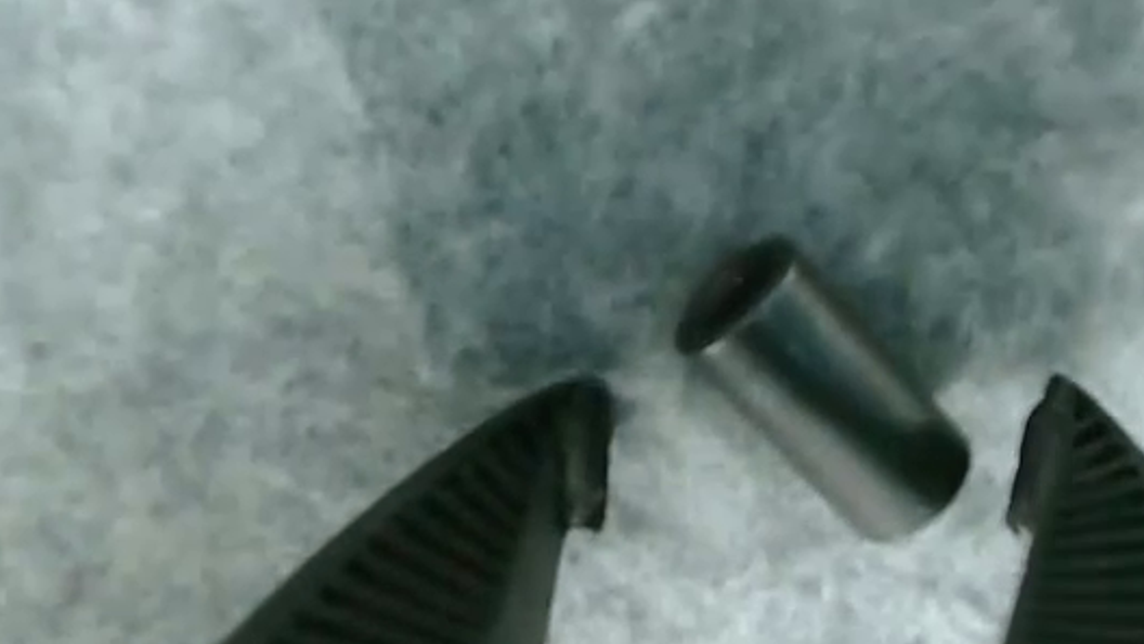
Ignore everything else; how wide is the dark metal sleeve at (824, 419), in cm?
1.7 cm
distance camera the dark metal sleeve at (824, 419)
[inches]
4.3 in
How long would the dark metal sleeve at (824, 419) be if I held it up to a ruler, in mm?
39 mm
